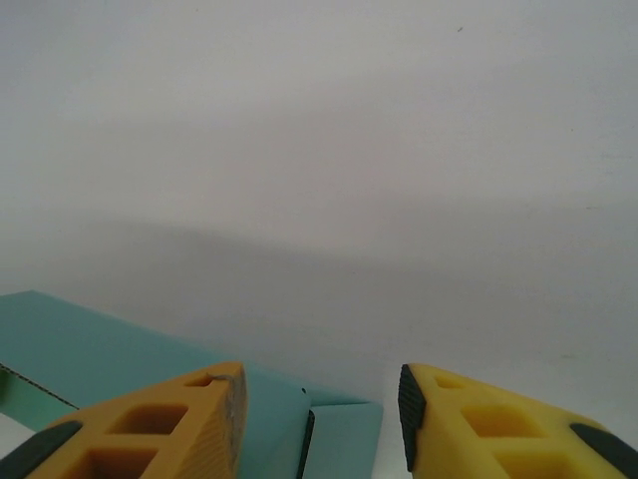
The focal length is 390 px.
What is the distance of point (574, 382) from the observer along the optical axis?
7.12 inches

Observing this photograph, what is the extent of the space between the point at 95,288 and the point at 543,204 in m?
0.32

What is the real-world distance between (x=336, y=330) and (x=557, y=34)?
0.24 meters

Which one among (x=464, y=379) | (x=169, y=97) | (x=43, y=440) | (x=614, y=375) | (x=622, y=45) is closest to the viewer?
(x=43, y=440)

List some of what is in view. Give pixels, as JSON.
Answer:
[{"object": "paper box", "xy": [100, 344]}]

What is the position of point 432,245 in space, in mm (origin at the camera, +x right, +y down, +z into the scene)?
(65, 4, 227)

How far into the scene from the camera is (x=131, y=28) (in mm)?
428

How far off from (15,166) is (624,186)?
20.70 inches

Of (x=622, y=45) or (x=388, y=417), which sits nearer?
(x=388, y=417)

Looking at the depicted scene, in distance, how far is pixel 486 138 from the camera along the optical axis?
241 mm

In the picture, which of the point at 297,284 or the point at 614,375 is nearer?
the point at 614,375

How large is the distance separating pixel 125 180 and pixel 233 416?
0.31 metres

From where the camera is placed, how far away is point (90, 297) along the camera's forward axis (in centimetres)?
30.1

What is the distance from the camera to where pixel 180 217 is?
30.0cm

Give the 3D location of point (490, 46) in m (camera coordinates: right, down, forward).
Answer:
(0.116, -0.132, 0.264)

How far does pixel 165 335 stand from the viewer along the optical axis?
26.6 cm

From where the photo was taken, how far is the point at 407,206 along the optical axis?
0.24 m

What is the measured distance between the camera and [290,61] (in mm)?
324
